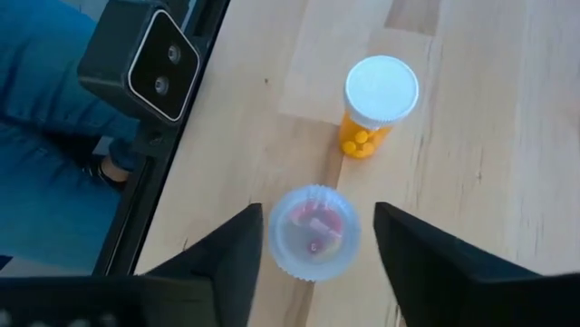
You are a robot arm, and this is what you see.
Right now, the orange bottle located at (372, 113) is 0.040 m from the gripper tips.
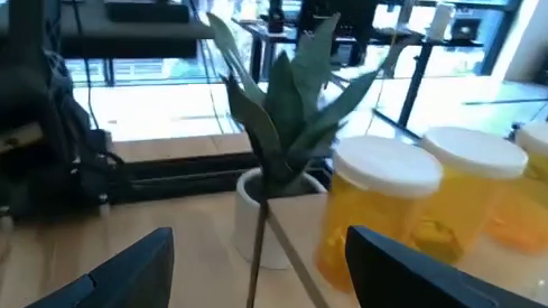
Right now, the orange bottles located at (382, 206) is 0.070 m from the gripper tips.
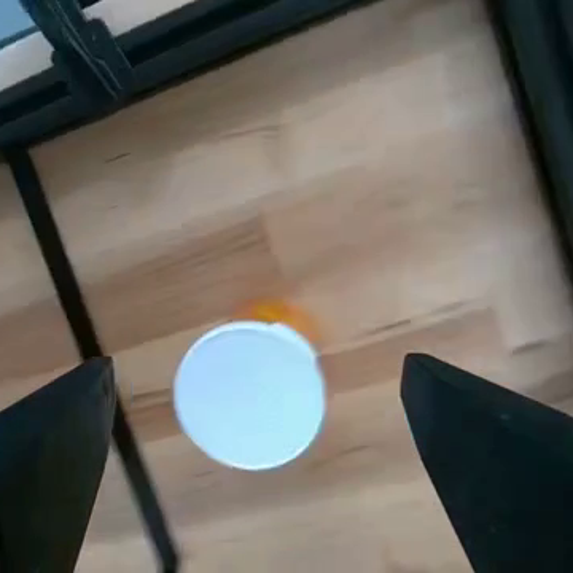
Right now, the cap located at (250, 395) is 0.048 m from the gripper tips.
